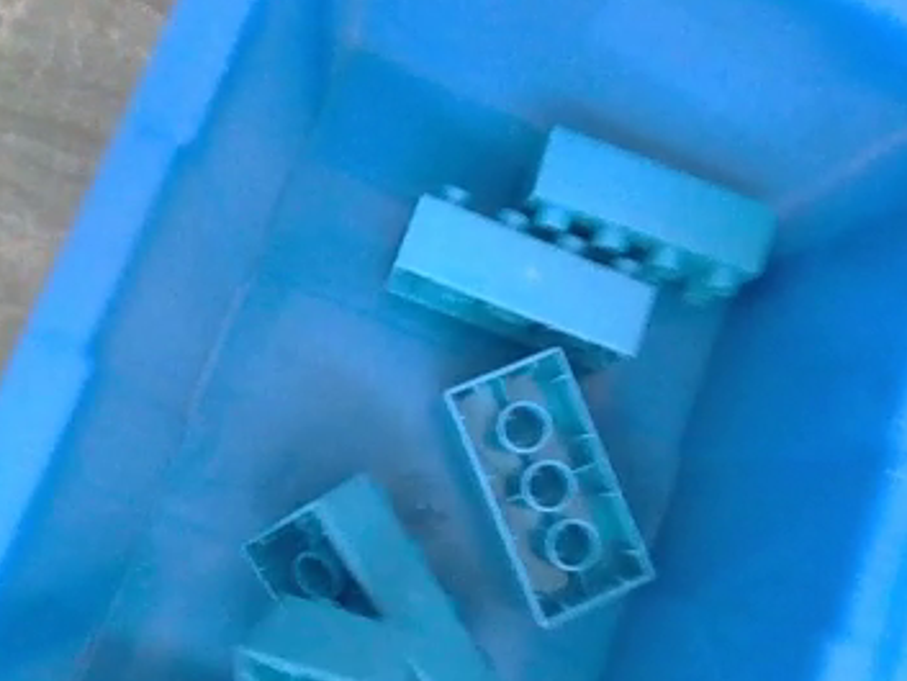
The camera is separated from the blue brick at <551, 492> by 26.1 centimeters.
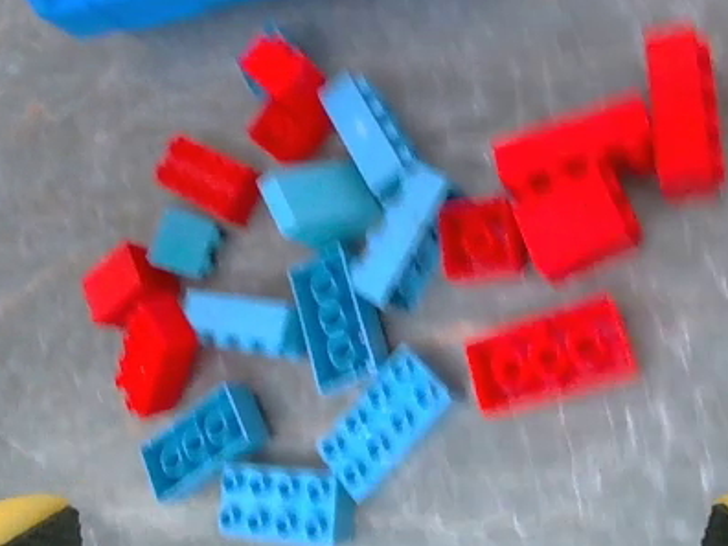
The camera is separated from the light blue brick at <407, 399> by 31.4 centimeters.
